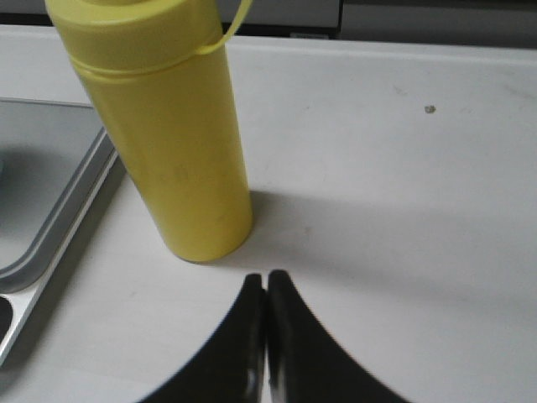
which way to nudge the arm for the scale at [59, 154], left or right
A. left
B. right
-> A
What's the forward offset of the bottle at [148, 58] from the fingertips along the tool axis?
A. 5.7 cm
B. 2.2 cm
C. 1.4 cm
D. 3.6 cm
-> A
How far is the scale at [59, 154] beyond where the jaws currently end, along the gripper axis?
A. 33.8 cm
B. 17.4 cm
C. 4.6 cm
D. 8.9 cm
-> B
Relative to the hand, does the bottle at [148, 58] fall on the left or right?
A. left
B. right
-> A
